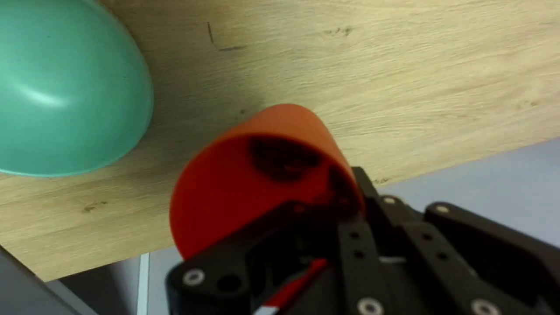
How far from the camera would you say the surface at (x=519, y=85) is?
About 443 millimetres

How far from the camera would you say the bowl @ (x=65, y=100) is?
About 269 millimetres

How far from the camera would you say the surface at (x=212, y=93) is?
About 317 millimetres

